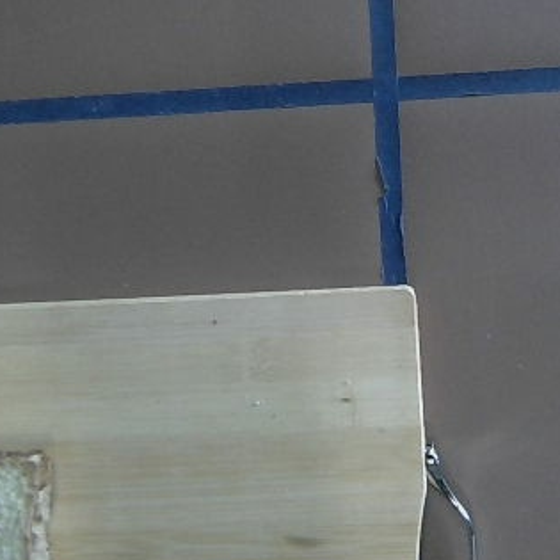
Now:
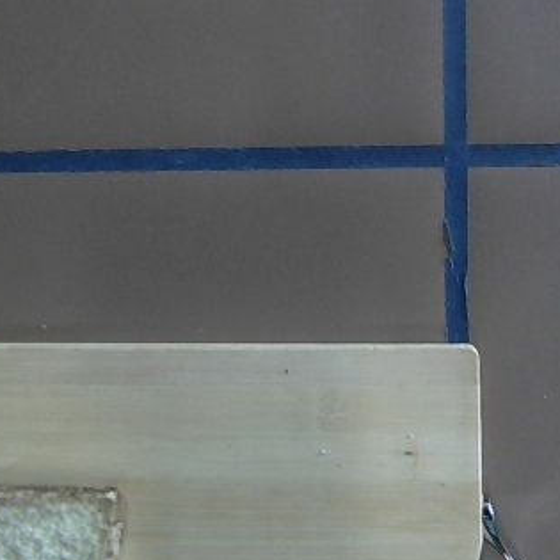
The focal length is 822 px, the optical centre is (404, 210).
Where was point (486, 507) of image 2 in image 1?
[429, 451]
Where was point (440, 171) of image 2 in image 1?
[369, 107]
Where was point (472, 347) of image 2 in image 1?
[408, 288]
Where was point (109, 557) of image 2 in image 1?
[37, 522]
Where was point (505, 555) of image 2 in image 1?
[451, 499]
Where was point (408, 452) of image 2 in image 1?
[344, 399]
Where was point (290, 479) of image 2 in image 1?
[224, 433]
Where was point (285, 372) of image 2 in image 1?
[213, 323]
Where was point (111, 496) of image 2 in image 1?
[34, 460]
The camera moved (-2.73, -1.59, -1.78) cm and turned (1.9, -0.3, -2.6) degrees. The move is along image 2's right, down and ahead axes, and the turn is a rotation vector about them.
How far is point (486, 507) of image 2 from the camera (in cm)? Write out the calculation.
In image 1: (429, 451)
Lens distortion: small
With the camera's turn undone = (429, 451) rotated by (-1.9, 0.3, 2.6) degrees = (422, 482)
Parallax in x = 422 − 486 = -64 px
Pixels from centre = 422 − 404 = 18 px
Depth = (focal length × move right − pixels from centre × move ahead) ÷ parallax = (822 × (-2.73) − 18 × (-1.78)) ÷ (-64) = (-2244.06 − (-32.04)) ÷ (-64) = -2212.02 ÷ (-64) = 34.6 cm
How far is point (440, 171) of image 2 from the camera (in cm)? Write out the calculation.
In image 1: (369, 107)
Lens distortion: small
With the camera's turn undone = (369, 107) rotated by (-1.9, 0.3, 2.6) degrees = (378, 133)
Parallax in x = 378 − 440 = -62 px
Pixels from centre = 378 − 404 = -26 px
Depth = (focal length × move right − pixels from centre × move ahead) ÷ parallax = (822 × (-2.73) − (-26) × (-1.78)) ÷ (-62) = (-2244.06 − 46.28) ÷ (-62) = -2290.34 ÷ (-62) = 36.9 cm
